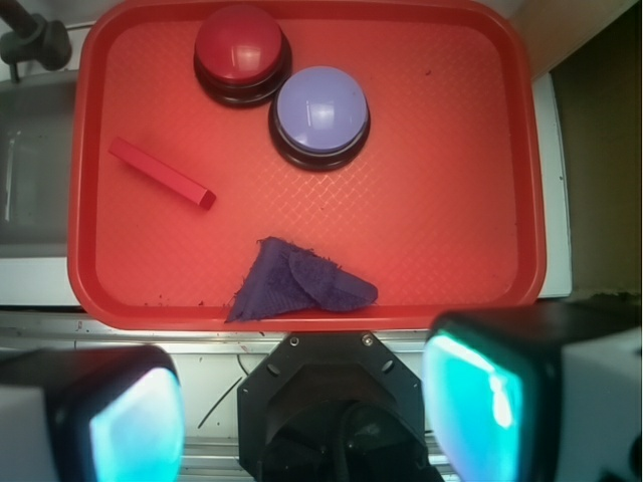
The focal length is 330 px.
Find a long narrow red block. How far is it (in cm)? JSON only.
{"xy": [161, 173], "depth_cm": 25.9}
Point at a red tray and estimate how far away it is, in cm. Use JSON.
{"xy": [452, 201], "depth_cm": 29.1}
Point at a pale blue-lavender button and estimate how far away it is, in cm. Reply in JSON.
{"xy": [320, 112], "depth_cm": 25.3}
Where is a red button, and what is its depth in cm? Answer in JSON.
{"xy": [241, 45], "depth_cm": 25.7}
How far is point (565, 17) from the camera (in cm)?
23.4
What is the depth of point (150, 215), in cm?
28.4
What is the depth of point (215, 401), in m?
0.278
